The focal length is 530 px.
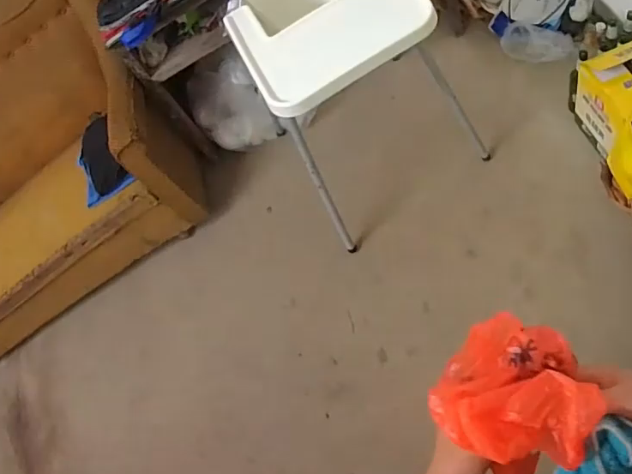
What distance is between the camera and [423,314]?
56.70 inches

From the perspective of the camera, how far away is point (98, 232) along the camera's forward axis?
160.3cm

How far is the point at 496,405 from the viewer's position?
35.9cm

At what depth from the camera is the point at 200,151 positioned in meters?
1.805

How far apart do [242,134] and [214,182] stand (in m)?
0.220

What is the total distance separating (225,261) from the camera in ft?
5.786

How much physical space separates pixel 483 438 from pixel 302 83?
788 millimetres

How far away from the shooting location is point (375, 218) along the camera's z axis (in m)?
1.615

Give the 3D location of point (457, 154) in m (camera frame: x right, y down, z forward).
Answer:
(0.433, -0.257, 1.575)

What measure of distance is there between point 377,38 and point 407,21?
0.241ft

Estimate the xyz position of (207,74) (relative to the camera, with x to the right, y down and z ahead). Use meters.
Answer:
(-0.403, -0.541, 1.744)

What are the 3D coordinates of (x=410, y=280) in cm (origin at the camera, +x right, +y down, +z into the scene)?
(26.7, 12.5, 148.2)

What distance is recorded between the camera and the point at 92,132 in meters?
1.667

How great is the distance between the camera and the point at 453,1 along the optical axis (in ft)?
5.154

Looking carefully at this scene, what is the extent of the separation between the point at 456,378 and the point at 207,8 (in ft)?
4.650

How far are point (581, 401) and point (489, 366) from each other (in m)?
0.081

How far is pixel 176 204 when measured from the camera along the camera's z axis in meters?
1.615

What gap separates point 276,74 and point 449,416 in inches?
31.92
